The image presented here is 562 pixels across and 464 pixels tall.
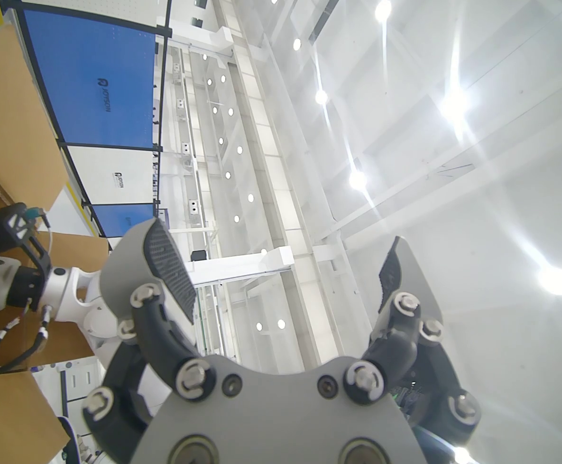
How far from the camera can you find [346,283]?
4.753m

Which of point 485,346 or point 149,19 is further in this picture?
point 485,346

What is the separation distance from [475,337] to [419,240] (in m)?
1.634

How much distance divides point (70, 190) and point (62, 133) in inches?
37.12

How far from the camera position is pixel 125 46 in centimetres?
170.1

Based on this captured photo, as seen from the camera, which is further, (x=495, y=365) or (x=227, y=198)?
(x=227, y=198)

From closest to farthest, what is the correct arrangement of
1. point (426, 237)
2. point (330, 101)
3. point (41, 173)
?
1. point (41, 173)
2. point (426, 237)
3. point (330, 101)

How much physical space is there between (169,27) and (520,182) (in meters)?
4.187

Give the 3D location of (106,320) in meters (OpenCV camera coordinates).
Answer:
(-0.265, 0.136, 0.334)

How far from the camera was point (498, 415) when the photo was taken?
9.805 ft

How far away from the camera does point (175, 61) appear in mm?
7151

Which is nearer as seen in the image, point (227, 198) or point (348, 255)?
point (348, 255)

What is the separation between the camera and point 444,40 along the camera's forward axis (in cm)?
300.2

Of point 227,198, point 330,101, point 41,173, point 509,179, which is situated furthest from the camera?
point 227,198

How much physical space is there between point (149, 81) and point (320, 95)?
12.603ft

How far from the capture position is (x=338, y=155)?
15.433ft

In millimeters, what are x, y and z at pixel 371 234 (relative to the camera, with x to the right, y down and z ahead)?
(1740, 42, 4383)

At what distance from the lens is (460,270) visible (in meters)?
3.325

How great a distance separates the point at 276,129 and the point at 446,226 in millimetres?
4584

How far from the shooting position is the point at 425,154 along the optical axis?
355.1 centimetres

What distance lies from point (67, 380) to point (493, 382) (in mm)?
5251

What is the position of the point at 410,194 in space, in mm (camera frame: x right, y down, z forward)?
(2213, -644, 3841)

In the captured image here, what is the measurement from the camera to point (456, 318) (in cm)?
341.5
